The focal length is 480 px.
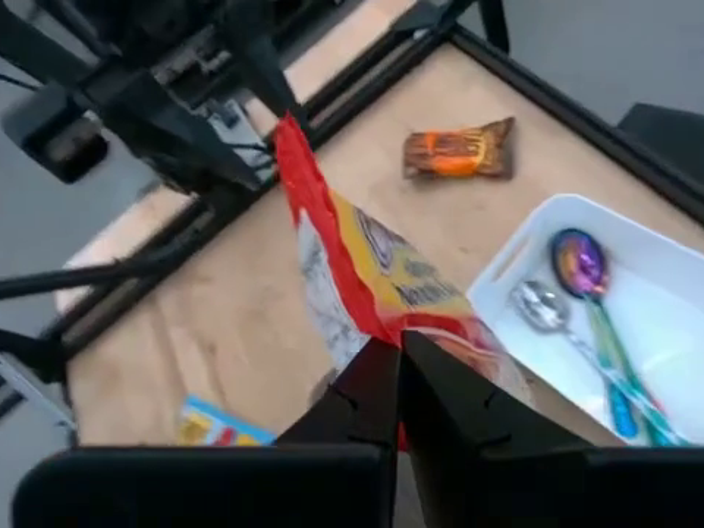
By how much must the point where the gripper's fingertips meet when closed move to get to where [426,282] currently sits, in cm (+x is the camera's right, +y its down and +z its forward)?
(0.8, -1.5, 1.0)

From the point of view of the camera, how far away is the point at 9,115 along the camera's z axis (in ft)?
0.705

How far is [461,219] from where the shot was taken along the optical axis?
51.9 centimetres

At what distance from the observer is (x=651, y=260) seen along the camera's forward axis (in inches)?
14.97

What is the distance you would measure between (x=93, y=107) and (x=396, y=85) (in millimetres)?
482

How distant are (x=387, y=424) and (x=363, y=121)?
616 mm

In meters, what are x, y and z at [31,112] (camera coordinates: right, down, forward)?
(-0.148, -0.070, 0.216)

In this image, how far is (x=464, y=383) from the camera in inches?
2.99

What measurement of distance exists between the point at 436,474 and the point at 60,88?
0.787 ft

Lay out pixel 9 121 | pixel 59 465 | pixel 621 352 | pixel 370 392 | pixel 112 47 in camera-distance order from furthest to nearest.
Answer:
1. pixel 621 352
2. pixel 112 47
3. pixel 9 121
4. pixel 370 392
5. pixel 59 465

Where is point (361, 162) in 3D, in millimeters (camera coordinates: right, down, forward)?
(12, -131, 614)

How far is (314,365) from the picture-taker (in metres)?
0.527

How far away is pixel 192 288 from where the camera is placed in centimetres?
65.6

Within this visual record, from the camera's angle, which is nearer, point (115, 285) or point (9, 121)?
point (9, 121)

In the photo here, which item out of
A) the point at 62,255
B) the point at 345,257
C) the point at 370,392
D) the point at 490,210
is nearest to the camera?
the point at 370,392

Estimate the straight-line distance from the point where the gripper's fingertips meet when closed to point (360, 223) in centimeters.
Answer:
3.5

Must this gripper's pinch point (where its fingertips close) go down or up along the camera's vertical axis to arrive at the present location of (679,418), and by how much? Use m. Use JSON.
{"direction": "down", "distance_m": 0.100}

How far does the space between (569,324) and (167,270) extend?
20.78 inches

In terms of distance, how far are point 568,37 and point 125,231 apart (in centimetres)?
154.1

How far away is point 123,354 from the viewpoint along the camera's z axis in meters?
0.664

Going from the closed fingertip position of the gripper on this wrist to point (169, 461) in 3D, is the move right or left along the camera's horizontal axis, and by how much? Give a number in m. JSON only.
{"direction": "left", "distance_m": 0.024}

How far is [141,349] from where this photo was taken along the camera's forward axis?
25.68 inches

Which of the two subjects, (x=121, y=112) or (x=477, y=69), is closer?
(x=121, y=112)

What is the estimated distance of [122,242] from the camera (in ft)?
2.477

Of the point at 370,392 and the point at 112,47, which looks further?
the point at 112,47

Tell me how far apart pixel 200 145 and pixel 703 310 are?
399mm

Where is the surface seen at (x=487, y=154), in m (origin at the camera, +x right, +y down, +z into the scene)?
(0.148, -0.119, 0.517)
